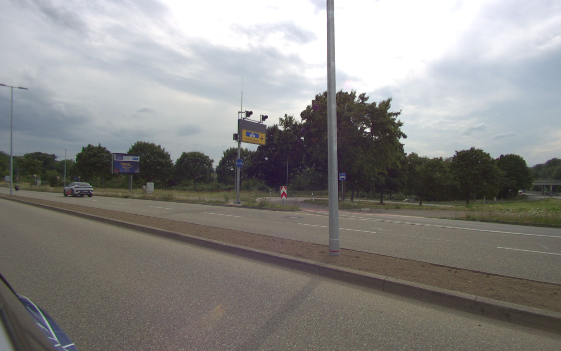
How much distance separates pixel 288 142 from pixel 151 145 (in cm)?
5174

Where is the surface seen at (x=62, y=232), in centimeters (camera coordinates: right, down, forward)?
(-675, 177, 922)

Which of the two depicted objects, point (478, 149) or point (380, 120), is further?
point (478, 149)

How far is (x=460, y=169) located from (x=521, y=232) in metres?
60.8

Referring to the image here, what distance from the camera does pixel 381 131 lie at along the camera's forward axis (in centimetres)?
2902

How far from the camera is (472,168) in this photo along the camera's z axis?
202 feet

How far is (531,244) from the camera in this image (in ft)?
24.7

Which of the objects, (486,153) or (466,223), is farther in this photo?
(486,153)

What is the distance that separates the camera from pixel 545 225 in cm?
1289

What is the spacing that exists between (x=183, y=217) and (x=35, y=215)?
751 centimetres

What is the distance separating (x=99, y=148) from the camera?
72.2 metres

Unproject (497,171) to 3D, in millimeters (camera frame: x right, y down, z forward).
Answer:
(47202, -689, 62104)

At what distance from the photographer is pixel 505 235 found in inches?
364

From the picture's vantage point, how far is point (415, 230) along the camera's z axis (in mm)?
9955

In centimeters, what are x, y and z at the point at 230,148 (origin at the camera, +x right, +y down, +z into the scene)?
(-1206, -660, 7671)

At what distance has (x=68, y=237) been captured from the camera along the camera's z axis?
27.1 ft

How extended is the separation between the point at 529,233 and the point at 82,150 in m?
84.7

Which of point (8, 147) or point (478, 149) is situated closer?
point (8, 147)

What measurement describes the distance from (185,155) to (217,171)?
9.16 meters

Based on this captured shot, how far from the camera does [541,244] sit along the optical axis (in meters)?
7.64

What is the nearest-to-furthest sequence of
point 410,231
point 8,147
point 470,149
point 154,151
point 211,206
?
point 410,231 < point 211,206 < point 8,147 < point 470,149 < point 154,151

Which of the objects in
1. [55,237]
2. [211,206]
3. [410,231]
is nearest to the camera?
[55,237]

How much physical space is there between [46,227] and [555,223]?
20480 millimetres
